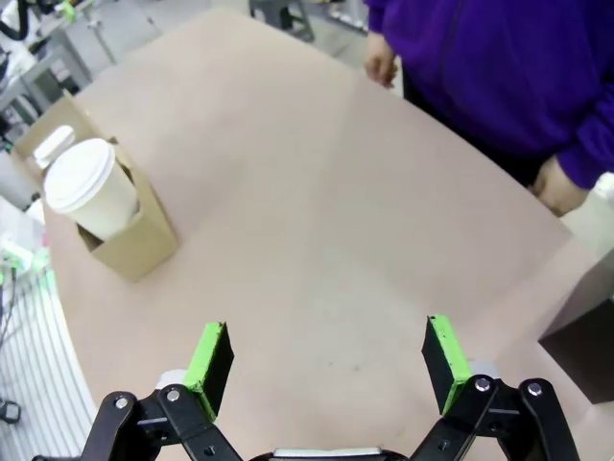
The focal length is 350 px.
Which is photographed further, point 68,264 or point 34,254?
point 34,254

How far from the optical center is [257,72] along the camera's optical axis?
0.587 meters

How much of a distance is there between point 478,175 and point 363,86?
0.234 meters

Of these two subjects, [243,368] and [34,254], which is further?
[34,254]

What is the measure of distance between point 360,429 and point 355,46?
2211 millimetres

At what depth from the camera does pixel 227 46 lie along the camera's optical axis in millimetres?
658

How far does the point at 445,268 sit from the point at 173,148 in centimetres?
44.3

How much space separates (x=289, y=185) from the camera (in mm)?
449

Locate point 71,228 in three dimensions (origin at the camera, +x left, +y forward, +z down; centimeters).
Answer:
(39.6, 49.6, -1.9)

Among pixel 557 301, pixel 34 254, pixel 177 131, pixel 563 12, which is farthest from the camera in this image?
pixel 34 254

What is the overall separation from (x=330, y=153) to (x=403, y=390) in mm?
310

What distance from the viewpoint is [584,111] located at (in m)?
0.286

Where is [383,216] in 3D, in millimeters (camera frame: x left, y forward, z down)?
(-90, 404, -27)

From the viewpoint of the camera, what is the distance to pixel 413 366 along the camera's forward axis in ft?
1.050

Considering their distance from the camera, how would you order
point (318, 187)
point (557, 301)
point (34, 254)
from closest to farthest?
point (557, 301) < point (318, 187) < point (34, 254)

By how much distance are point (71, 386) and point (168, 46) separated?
79.0 cm

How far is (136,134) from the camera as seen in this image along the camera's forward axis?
0.569 m

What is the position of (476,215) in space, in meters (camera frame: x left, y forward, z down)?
(-0.202, 0.383, -0.028)

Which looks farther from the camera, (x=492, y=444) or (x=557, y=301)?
(x=557, y=301)

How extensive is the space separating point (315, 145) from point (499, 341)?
1.120 ft

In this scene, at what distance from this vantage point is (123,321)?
15.73 inches

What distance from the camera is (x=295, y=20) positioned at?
6.841ft

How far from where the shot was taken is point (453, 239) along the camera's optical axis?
37.5 cm
